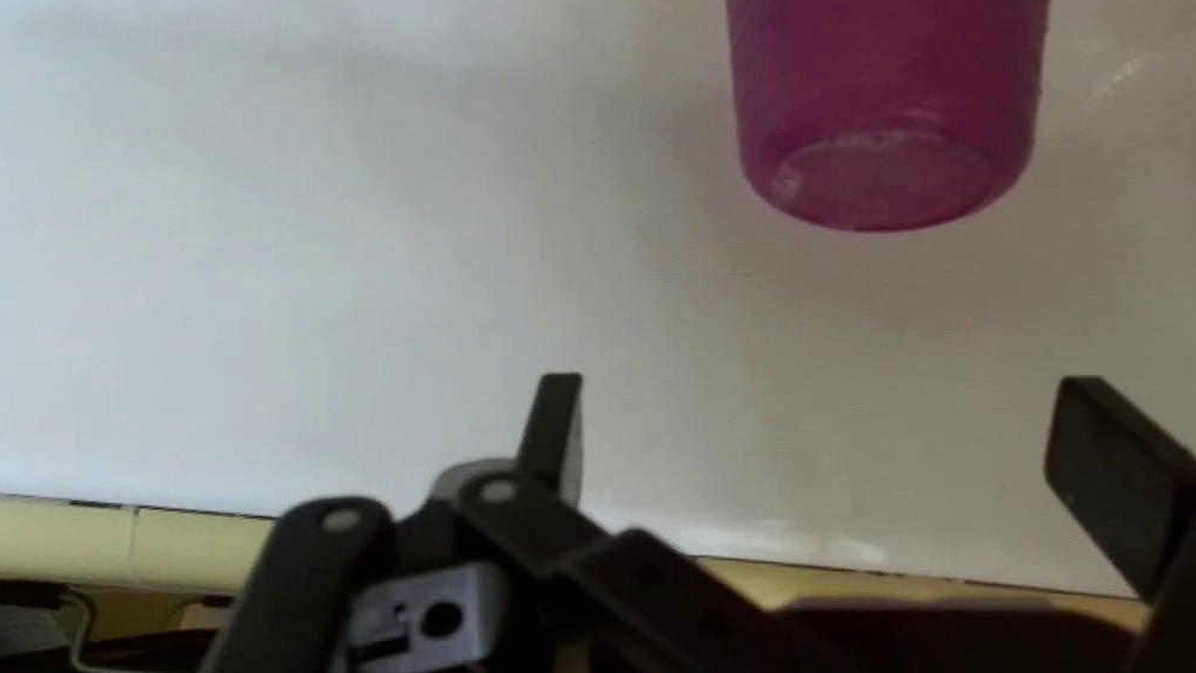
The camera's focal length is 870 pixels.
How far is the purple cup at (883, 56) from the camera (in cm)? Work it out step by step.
True size ≈ 6.0 cm
Edges: (730, 56), (1042, 56)
Apparent size = 1042 − 730 = 312 px
Distance from the camera = focal length × true size ÷ apparent size = 870 × 6.0 ÷ 312 = 16.7 cm
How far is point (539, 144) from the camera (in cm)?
25.0
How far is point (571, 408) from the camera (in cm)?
14.0
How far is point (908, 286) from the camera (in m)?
0.258
